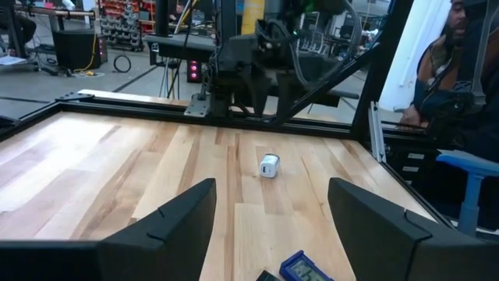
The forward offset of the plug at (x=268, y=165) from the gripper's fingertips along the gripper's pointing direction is 29.9 centimetres.
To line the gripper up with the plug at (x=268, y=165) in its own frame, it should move 1.8 centimetres to the right and 13.0 centimetres down.
